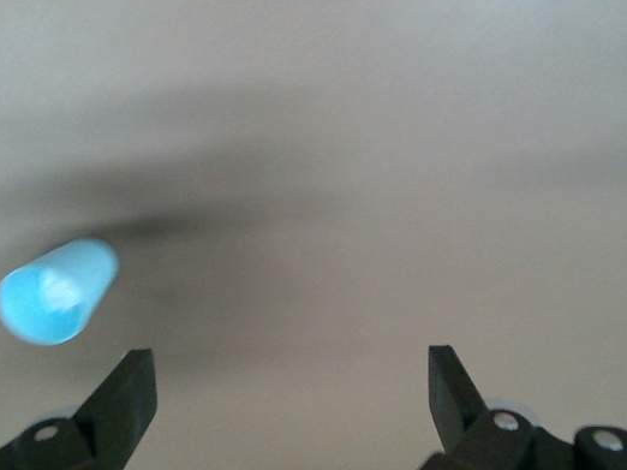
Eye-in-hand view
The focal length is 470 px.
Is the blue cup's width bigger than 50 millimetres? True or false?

True.

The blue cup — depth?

Roughly 400 millimetres.

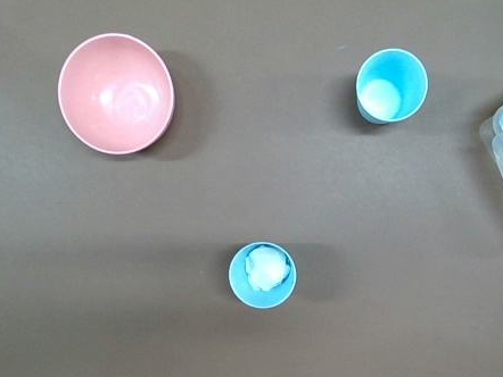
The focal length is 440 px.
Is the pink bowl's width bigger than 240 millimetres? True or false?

False.

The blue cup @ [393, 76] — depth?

Roughly 528 millimetres.

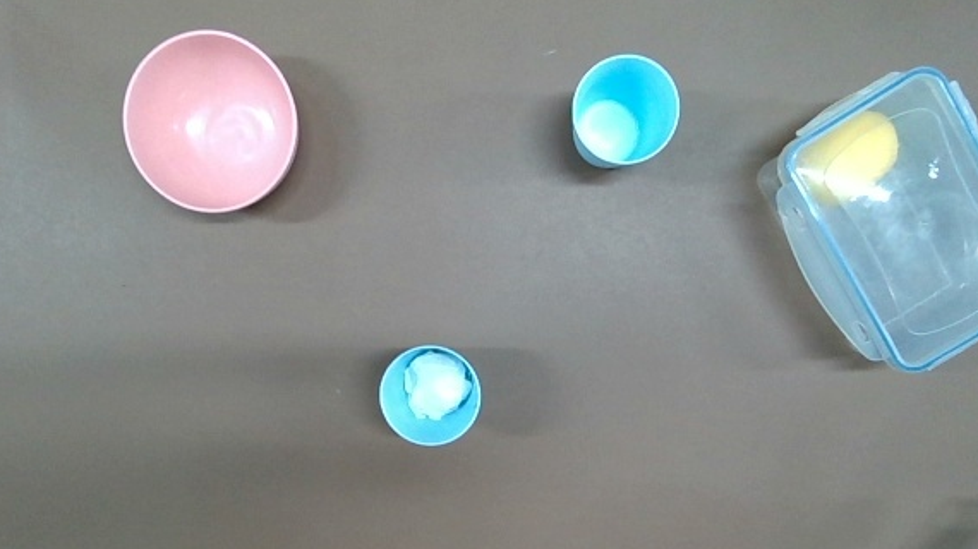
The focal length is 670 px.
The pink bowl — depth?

Roughly 536 millimetres.

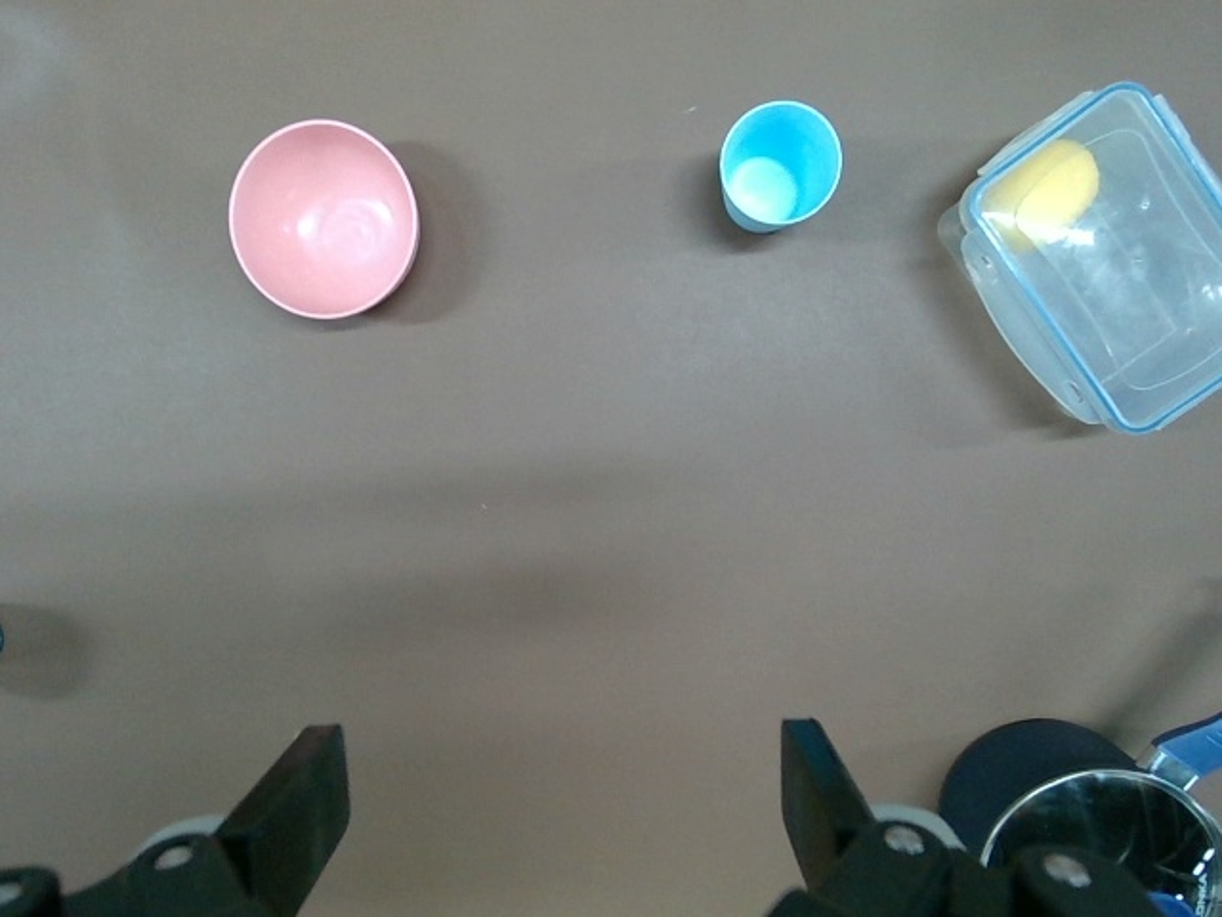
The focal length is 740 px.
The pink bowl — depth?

Roughly 548 millimetres.

